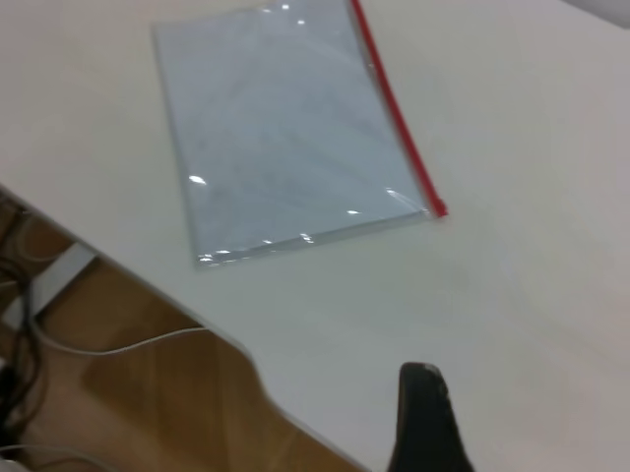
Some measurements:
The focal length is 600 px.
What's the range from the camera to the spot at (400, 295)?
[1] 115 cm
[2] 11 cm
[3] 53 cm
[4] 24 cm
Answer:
[3] 53 cm
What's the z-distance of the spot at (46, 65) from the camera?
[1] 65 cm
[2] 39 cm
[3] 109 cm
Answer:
[1] 65 cm
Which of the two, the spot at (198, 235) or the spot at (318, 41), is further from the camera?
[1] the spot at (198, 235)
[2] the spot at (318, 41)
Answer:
[2] the spot at (318, 41)
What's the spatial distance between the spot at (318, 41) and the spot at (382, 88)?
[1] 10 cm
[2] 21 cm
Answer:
[1] 10 cm
